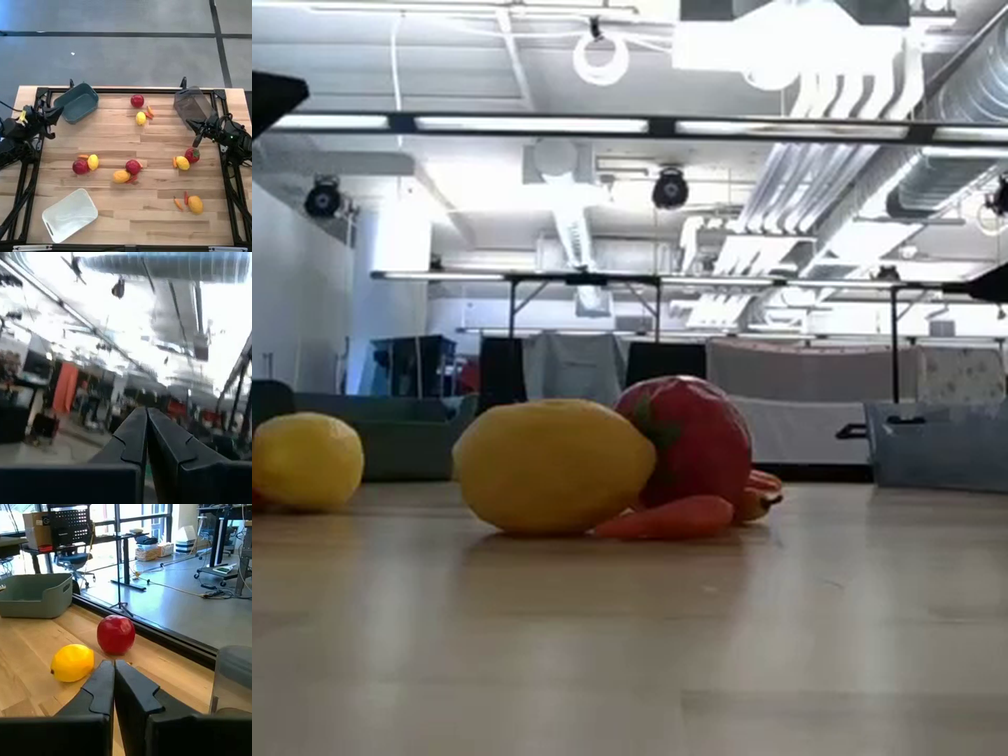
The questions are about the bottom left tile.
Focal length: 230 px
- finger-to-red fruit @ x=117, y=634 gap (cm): 26.0
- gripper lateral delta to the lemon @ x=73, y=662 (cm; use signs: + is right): -4.2
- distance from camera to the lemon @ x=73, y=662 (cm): 31.7
